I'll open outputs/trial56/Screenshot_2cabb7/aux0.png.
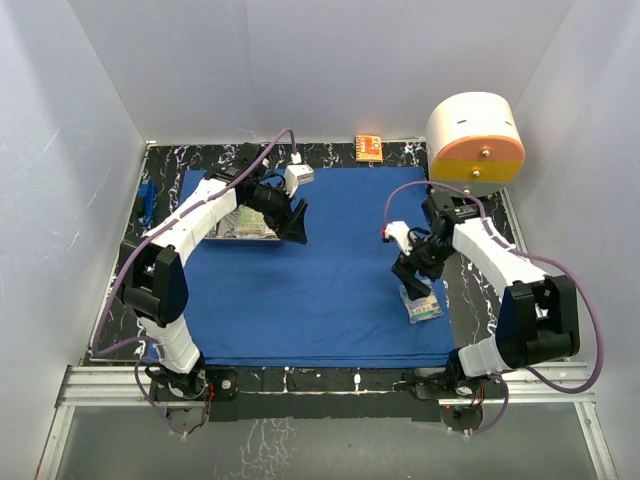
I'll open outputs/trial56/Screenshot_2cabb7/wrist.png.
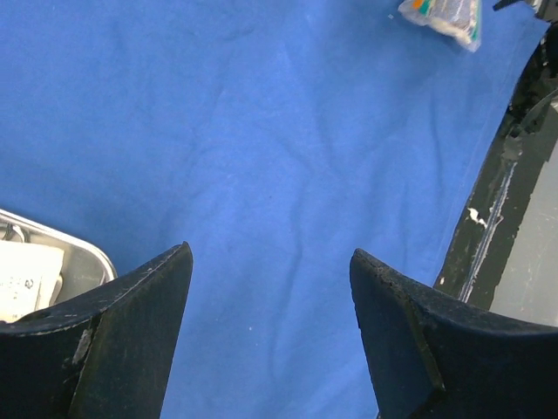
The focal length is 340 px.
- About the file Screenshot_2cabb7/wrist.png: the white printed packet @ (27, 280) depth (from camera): 22 cm
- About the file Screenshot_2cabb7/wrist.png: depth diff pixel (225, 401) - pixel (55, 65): 7 cm
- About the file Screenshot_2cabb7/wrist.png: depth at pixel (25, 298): 22 cm
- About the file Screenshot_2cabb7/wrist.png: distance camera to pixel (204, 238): 28 cm
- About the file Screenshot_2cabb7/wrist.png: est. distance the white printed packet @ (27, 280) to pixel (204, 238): 12 cm
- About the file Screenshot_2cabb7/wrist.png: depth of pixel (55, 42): 22 cm
